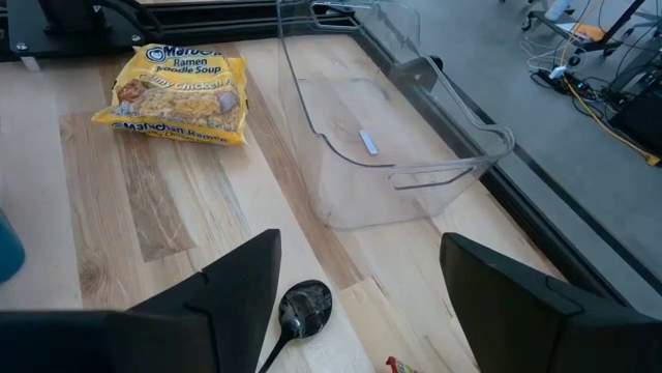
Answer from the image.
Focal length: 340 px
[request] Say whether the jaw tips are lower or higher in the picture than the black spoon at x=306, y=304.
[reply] higher
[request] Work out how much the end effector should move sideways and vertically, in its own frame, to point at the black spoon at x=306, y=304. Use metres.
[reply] 0.03m left, then 0.12m down
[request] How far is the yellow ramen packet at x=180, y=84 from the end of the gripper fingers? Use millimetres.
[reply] 303mm
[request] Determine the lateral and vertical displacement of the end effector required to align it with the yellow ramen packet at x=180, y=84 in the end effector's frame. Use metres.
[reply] 0.16m left, then 0.04m up
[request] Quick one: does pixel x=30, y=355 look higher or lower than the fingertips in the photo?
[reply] lower
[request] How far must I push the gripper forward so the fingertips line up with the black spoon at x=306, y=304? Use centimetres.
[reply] 12cm
